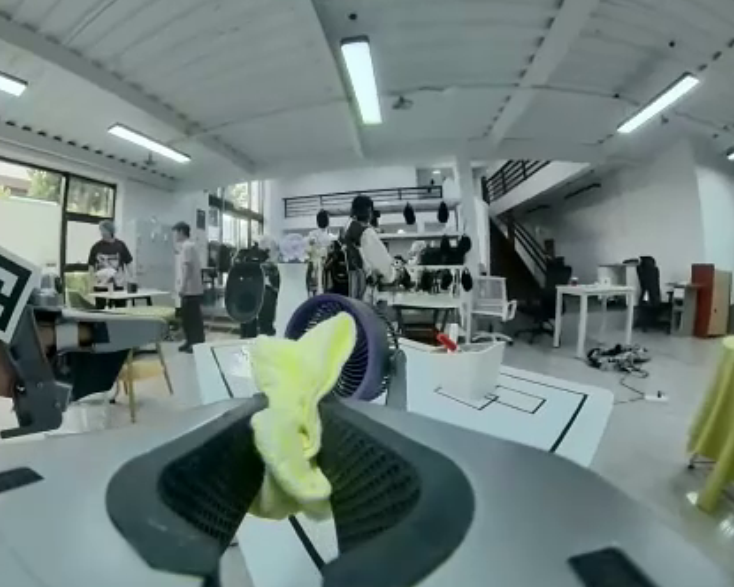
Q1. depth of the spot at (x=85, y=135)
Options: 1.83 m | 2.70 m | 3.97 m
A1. 1.83 m

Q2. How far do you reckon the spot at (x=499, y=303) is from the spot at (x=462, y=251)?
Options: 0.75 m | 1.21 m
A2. 0.75 m

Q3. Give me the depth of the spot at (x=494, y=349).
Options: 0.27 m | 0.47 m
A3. 0.47 m

